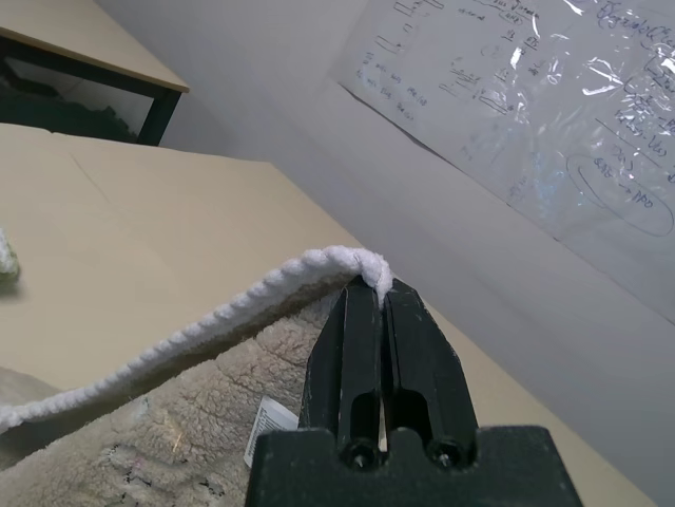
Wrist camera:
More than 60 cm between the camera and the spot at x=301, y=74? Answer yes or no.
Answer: Yes.
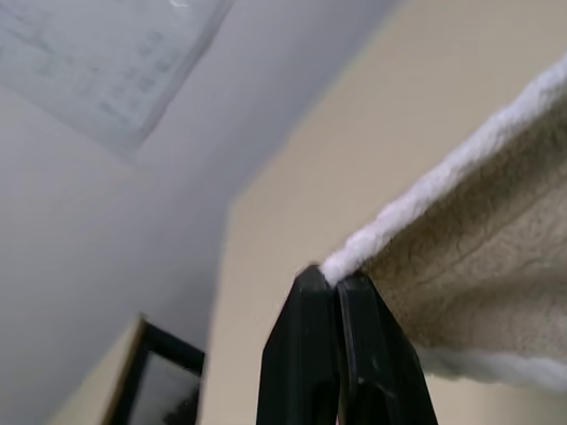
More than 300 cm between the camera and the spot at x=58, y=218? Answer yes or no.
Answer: No.
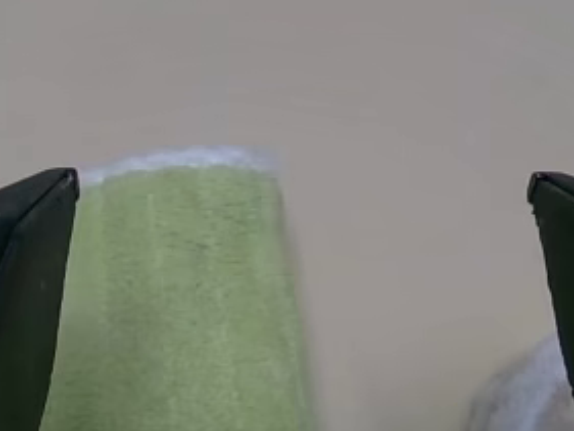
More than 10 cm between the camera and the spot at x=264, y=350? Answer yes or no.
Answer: Yes.
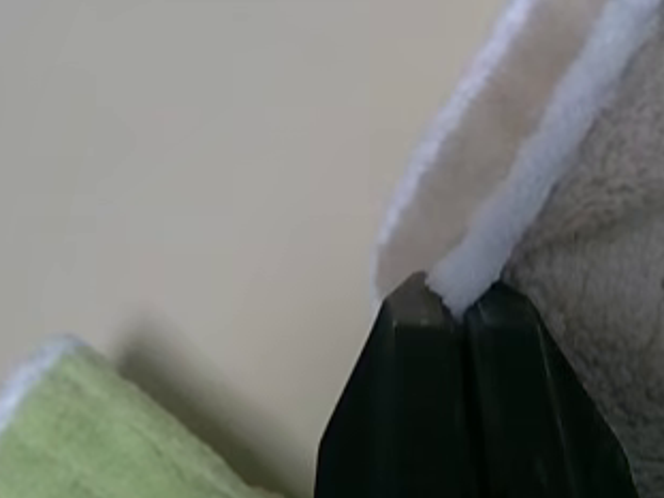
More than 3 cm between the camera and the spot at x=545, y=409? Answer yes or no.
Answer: Yes.
